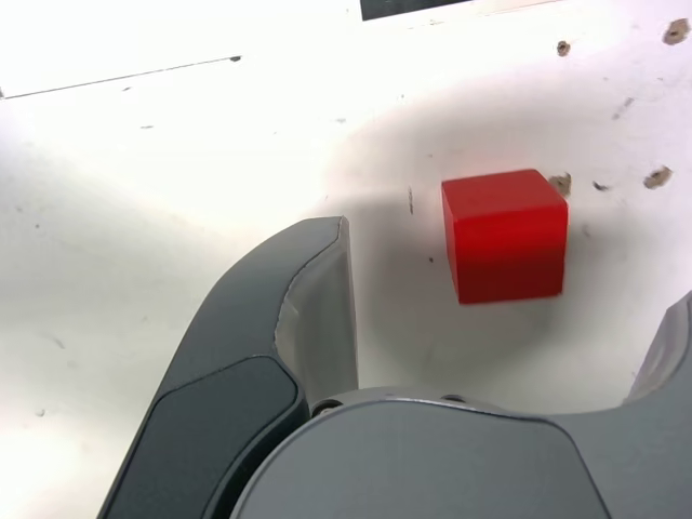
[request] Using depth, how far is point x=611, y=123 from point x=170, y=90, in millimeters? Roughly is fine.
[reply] approximately 183mm
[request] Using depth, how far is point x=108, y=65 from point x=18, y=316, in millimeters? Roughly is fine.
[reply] approximately 168mm
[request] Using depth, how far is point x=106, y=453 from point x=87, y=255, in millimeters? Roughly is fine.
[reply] approximately 177mm
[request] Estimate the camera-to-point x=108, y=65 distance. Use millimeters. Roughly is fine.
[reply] approximately 174mm
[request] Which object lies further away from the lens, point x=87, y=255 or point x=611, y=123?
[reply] point x=87, y=255
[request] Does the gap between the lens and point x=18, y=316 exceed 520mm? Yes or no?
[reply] no
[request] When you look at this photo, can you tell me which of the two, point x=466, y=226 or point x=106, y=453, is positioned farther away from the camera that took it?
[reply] point x=106, y=453
